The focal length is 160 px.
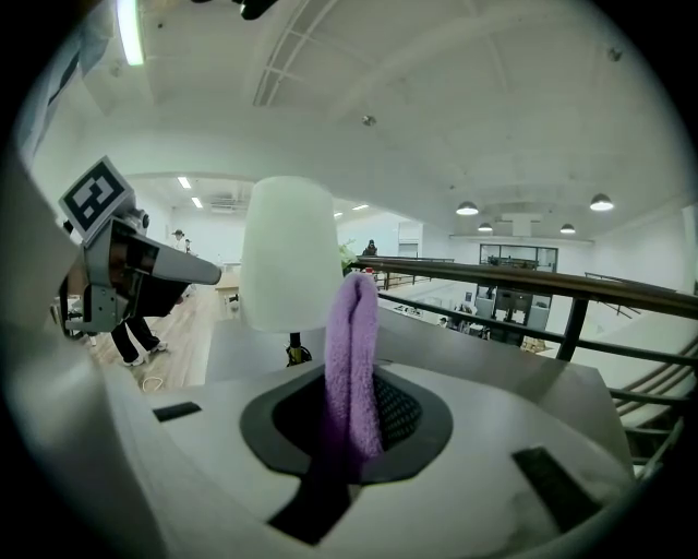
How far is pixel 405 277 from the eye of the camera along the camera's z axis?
15.704 ft

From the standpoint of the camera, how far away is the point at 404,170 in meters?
3.343

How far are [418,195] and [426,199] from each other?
1.426 ft

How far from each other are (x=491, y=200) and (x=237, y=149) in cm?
626.8

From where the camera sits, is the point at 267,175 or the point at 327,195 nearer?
the point at 327,195

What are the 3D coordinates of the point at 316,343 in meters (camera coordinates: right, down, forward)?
(-0.109, 0.219, 0.505)

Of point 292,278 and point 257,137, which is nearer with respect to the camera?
point 292,278

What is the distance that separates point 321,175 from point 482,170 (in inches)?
143.89

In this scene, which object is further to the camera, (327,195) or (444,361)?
(444,361)

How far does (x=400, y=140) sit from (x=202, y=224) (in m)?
6.437

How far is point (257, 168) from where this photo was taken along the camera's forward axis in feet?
6.399

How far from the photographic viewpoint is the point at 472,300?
6.297m

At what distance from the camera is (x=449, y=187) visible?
3855 millimetres

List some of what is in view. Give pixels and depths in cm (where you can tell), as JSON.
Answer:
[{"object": "cloth", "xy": [352, 360]}, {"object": "lamp", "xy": [288, 253], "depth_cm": 16.2}]

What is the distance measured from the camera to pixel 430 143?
8.324 ft

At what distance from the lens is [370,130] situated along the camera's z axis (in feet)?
8.217

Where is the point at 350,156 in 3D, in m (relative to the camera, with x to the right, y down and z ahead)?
(0.004, -2.206, 2.643)

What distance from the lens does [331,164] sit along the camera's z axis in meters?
2.527
